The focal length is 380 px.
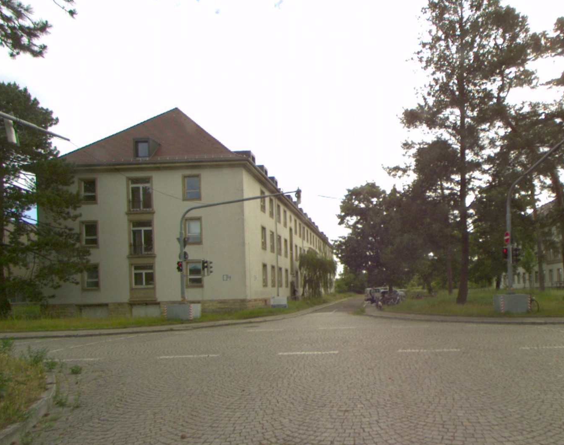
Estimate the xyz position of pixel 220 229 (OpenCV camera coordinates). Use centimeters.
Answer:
(-453, 70, 3290)

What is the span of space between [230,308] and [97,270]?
1114cm

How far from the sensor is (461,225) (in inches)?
959

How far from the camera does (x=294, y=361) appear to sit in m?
8.93

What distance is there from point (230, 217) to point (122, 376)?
24.5 meters

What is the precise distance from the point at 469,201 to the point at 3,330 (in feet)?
85.9

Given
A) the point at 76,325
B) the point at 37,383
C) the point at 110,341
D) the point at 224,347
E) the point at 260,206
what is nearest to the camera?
the point at 37,383

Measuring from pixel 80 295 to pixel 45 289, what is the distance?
2.86 metres

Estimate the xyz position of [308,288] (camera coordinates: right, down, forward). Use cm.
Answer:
(414, 978, 5744)

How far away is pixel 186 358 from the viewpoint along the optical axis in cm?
1039

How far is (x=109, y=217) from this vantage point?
3525 centimetres

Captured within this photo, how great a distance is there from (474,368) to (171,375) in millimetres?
6265

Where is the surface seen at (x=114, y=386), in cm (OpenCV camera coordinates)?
(-309, 312, 773)

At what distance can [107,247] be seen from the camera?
34.9m

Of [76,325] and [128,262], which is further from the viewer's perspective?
[128,262]

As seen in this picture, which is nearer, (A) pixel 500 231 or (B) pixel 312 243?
(A) pixel 500 231

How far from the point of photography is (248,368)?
8.40 m

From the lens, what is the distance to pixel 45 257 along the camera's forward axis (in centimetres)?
2927

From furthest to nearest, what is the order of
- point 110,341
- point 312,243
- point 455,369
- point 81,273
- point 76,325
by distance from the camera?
point 312,243 → point 81,273 → point 76,325 → point 110,341 → point 455,369

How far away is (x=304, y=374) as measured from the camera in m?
7.37

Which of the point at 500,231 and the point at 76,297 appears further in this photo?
the point at 76,297

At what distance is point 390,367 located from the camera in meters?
7.31

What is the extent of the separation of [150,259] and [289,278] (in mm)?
16713
